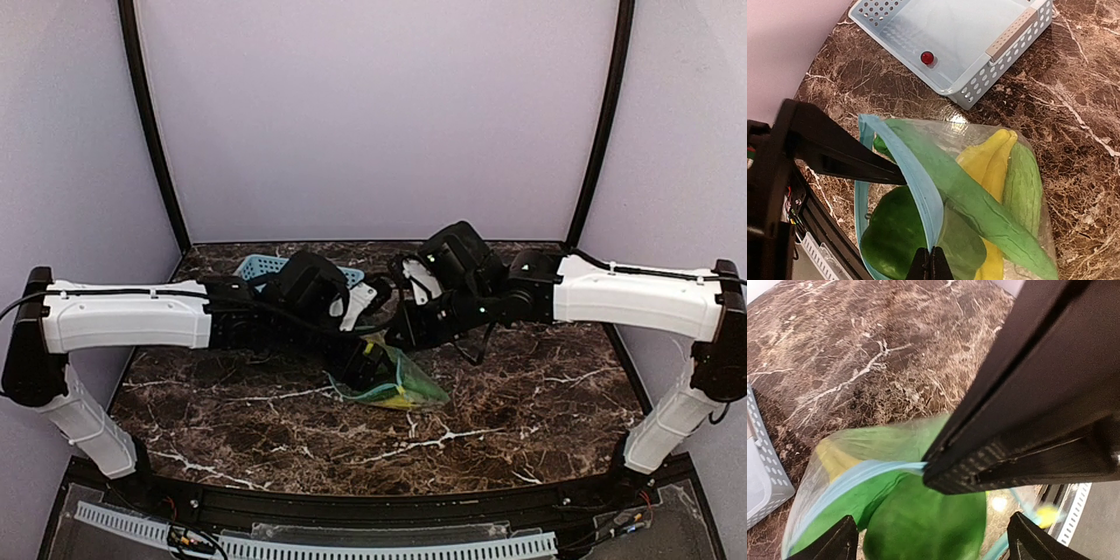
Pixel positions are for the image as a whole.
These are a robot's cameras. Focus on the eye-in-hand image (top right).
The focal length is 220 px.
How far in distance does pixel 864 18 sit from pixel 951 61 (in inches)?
7.82

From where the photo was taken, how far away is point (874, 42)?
411mm

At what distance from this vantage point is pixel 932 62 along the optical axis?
0.33m

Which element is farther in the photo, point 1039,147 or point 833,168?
point 1039,147

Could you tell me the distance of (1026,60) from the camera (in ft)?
0.89

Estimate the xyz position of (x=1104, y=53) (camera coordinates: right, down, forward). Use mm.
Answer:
(234, -120, 222)

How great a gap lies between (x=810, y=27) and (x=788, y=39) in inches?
2.74

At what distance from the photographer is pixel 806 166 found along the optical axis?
42.7 centimetres

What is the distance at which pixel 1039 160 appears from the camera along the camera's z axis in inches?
9.46

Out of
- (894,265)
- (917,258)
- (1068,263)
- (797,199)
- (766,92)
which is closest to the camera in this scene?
(917,258)

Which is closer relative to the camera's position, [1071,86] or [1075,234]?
[1075,234]

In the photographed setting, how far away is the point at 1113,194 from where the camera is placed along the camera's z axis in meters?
0.19

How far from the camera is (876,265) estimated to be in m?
0.13

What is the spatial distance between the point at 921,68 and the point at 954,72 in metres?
0.05

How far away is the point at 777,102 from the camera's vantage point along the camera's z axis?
0.51 meters

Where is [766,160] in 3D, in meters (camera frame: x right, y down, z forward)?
(-0.070, 0.008, 0.074)

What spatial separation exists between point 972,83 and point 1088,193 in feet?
0.61
